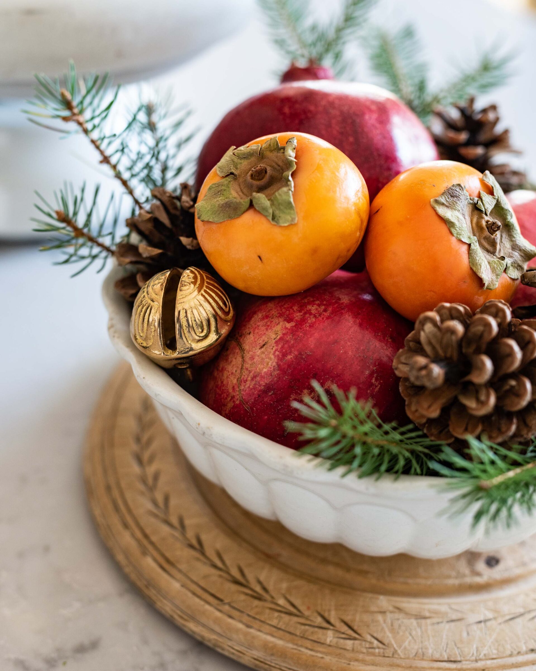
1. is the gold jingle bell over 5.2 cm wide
No
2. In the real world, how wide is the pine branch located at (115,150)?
The pine branch located at (115,150): about 8.9 cm.
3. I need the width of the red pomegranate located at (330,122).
About 8.9 cm across.
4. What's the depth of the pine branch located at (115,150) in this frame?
It's 41.3 cm away.
